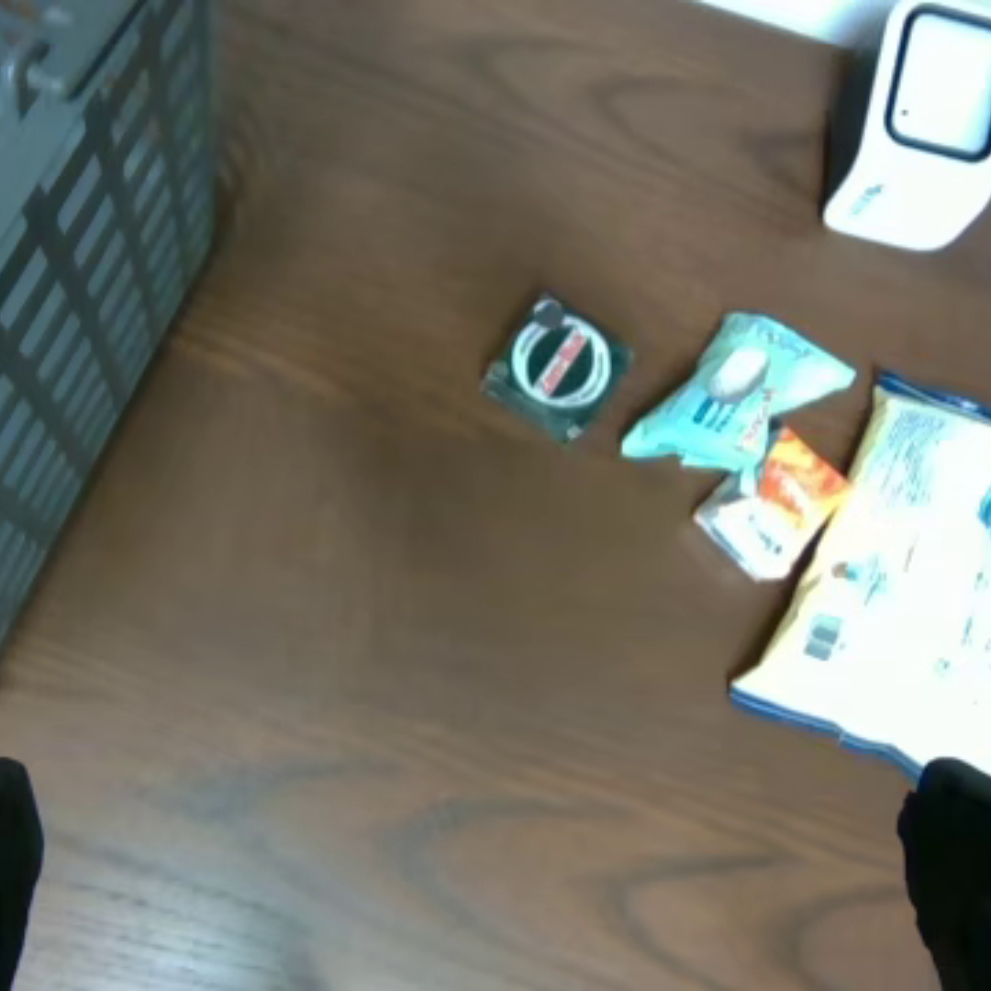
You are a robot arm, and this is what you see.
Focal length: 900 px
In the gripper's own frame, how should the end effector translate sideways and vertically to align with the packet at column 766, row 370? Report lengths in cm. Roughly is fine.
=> 17 to the right / 8 down
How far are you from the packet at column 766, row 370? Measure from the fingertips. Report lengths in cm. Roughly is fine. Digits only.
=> 44
